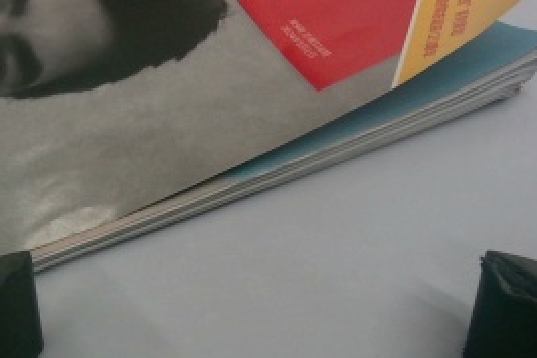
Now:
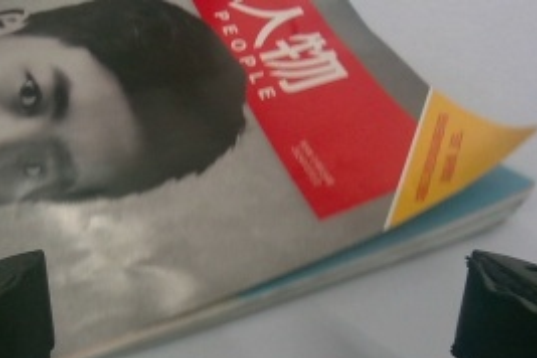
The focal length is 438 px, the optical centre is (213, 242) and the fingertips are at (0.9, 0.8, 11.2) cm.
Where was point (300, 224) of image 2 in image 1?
[296, 96]
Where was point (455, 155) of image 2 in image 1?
[465, 11]
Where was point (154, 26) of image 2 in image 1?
out of view
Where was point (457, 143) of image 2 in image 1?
[466, 1]
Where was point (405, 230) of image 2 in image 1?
[414, 93]
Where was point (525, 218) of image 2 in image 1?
out of view
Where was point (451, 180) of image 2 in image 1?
[464, 31]
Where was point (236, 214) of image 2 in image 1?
[223, 94]
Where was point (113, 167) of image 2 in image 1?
[82, 60]
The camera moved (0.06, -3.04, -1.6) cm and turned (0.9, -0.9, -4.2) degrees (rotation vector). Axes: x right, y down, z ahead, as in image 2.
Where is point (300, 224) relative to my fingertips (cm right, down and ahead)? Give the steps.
Same point in image 1: (296, 96)
Lens distortion: small
Corrected for the turn = (296, 96) rotated by (-0.9, 0.9, 4.2) degrees = (313, 110)
Parallax in y = 110 − 224 = -114 px
Pixels from centre = 110 − 242 = -132 px
Depth = (focal length × move down − pixels from centre × move ahead) ÷ parallax = (438 × (-3.04) − (-132) × (-1.6)) ÷ (-114) = (-1331.52 − 211.2) ÷ (-114) = -1542.72 ÷ (-114) = 13.5 cm
Right of the camera = (x − centre x) × depth ÷ focal length = (300 − 213) × 13.5 ÷ 438 = 2.7 cm
Down from the camera = (y − centre y) × depth ÷ focal length = (224 − 242) × 13.5 ÷ 438 = -0.6 cm
Offset = (right, down, depth) − fingertips = (2.7, -0.6, 13.5) − (0.9, 0.8, 11.2) = (1.8, -1.4, 2.3) cm
Would closing now pinch that exact spot? no
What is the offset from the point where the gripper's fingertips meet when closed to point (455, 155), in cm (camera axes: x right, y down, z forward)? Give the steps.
Same point in image 1: (465, 11)
Lens distortion: small
Corrected for the turn = (465, 11) rotated by (-0.9, 0.9, 4.2) degrees = (488, 37)
Parallax in y = 37 − 155 = -118 px
Pixels from centre = 37 − 242 = -205 px
Depth = (focal length × move down − pixels from centre × move ahead) ÷ parallax = (438 × (-3.04) − (-205) × (-1.6)) ÷ (-118) = (-1331.52 − 328) ÷ (-118) = -1659.52 ÷ (-118) = 14.1 cm
Right of the camera = (x − centre x) × depth ÷ focal length = (455 − 213) × 14.1 ÷ 438 = 7.8 cm
Down from the camera = (y − centre y) × depth ÷ focal length = (155 − 242) × 14.1 ÷ 438 = -2.8 cm
Offset = (right, down, depth) − fingertips = (7.8, -2.8, 14.1) − (0.9, 0.8, 11.2) = (6.9, -3.6, 2.9) cm
Would closing now pinch that exact spot? no
